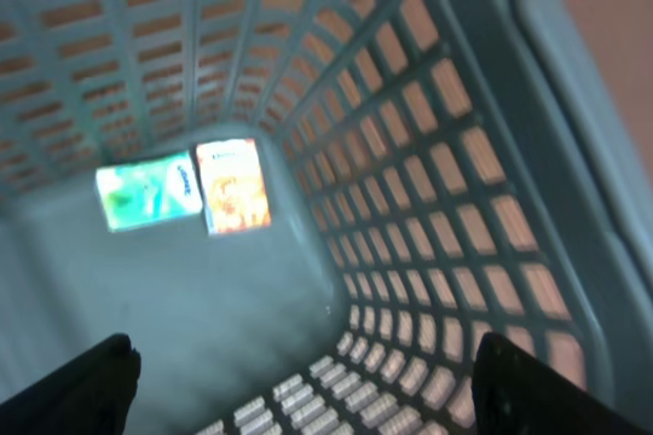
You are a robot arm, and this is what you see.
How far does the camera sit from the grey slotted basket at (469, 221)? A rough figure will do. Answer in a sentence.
The range from the camera to the grey slotted basket is 21 centimetres.
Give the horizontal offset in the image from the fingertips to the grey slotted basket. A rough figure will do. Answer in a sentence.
The horizontal offset in the image from the tool tip to the grey slotted basket is 10 centimetres right.
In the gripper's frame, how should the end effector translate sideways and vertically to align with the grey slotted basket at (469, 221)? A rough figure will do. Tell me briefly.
Go 10 centimetres right and 2 centimetres down.
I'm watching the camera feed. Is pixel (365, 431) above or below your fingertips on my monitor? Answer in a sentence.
Pixel (365, 431) appears below the fingertips in the photo.
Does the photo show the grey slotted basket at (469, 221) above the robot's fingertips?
Yes.
